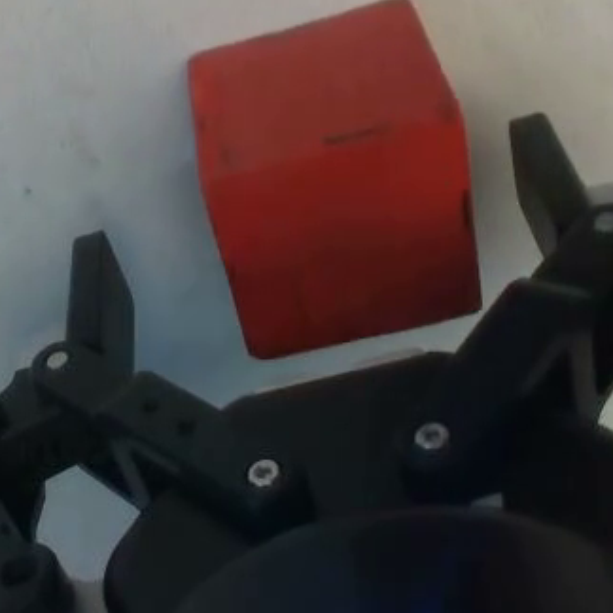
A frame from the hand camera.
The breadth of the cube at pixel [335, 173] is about 1.9 in.
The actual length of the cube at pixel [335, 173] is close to 2.6 in.
